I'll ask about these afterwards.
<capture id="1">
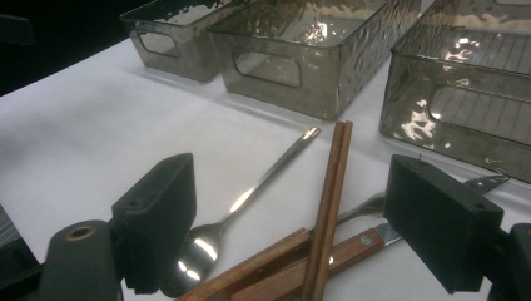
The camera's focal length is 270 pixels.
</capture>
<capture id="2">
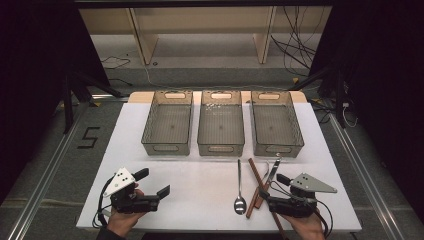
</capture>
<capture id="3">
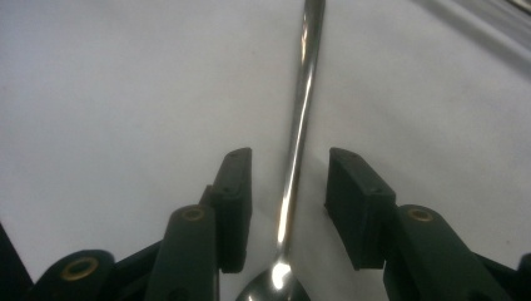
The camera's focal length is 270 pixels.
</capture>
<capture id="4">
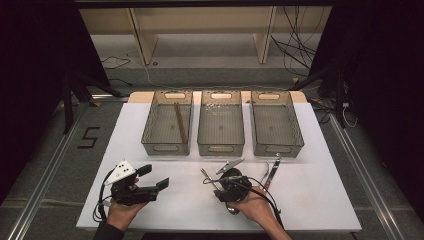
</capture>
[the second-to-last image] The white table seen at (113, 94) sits 14 cm from the camera.
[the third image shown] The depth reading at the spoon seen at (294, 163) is 12 cm.
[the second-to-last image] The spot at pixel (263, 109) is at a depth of 13 cm.
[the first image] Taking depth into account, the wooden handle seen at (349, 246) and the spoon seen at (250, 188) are 9 cm apart.
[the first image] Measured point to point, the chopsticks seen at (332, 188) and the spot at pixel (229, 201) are 8 cm apart.
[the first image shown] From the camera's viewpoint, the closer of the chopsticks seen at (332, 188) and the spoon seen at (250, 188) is the chopsticks.
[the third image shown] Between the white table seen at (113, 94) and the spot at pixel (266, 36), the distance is 8 cm.
